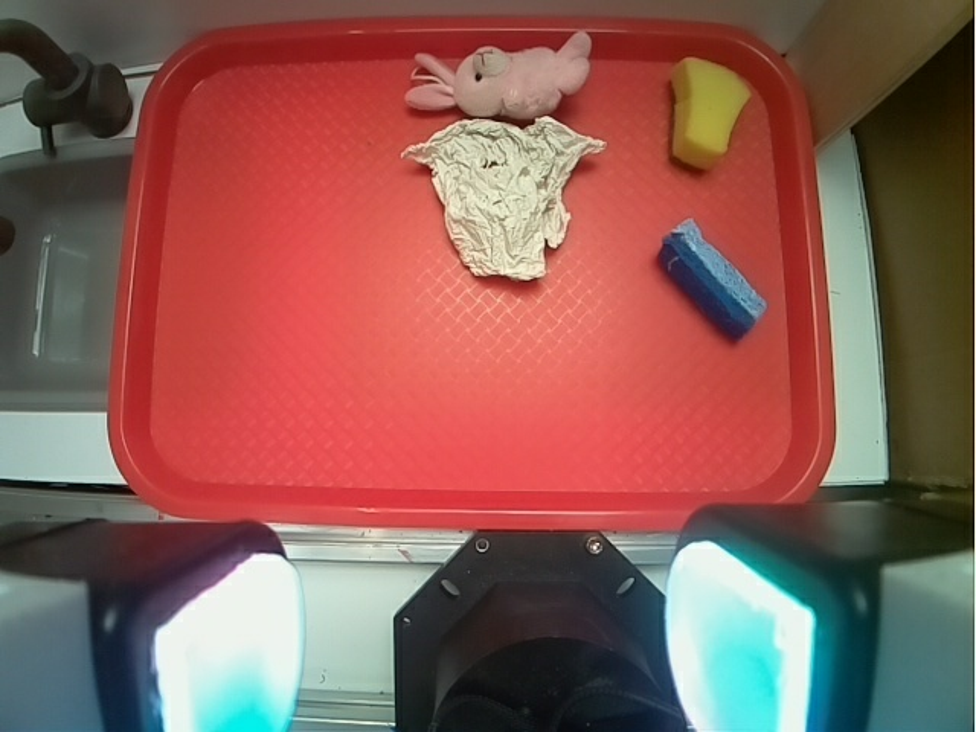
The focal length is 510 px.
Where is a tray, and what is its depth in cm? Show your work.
Position in the image: (307, 397)
Edge pixels: (119, 274), (824, 274)
Apparent size = 824 - 119 = 705 px
Real size ≈ 41.8 cm
Depth = focal length · real size / apparent size = 510 · 41.8 / 705 = 30.2 cm
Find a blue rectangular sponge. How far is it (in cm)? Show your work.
Position in the image: (712, 278)
Edge pixels: (668, 234), (753, 328)
Apparent size = √((753 - 668)² + (328 - 234)²) = 127 px
Real size ≈ 7.1 cm
Depth = focal length · real size / apparent size = 510 · 7.1 / 127 = 28.5 cm
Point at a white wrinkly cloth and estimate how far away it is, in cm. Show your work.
Position in the image: (504, 186)
Edge pixels: (407, 149), (567, 220)
Apparent size = √((567 - 407)² + (220 - 149)²) = 175 px
Real size ≈ 10.5 cm
Depth = focal length · real size / apparent size = 510 · 10.5 / 175 = 30.6 cm
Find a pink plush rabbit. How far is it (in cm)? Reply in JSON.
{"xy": [499, 73], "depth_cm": 29.2}
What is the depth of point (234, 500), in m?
0.282
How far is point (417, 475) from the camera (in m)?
0.289
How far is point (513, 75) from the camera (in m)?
0.290
